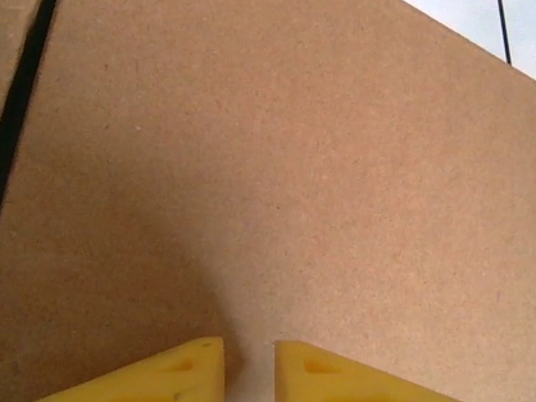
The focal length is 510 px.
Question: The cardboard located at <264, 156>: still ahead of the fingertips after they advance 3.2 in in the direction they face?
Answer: no

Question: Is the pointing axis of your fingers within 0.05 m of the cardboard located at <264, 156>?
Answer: yes

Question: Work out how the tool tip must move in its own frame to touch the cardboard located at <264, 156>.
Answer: right 0.1 in, up 1.1 in, forward 1.3 in

